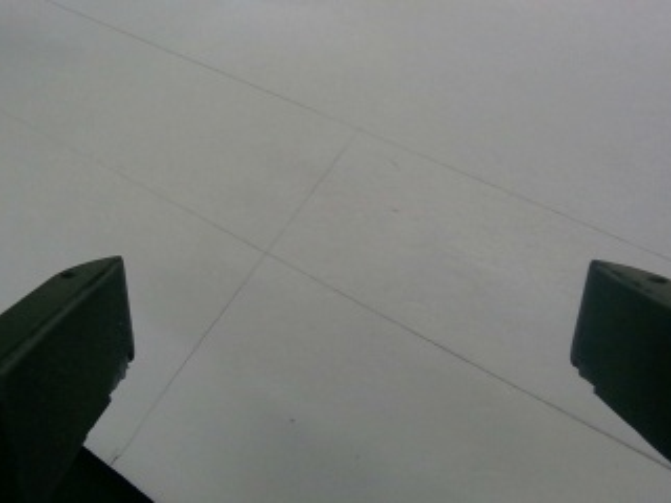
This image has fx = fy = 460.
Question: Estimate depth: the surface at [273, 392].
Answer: 7.3in.

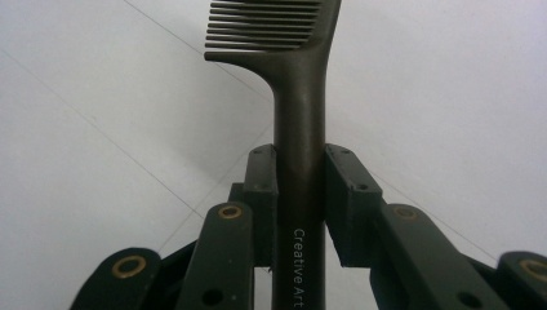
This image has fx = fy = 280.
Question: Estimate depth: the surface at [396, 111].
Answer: 8.2in.

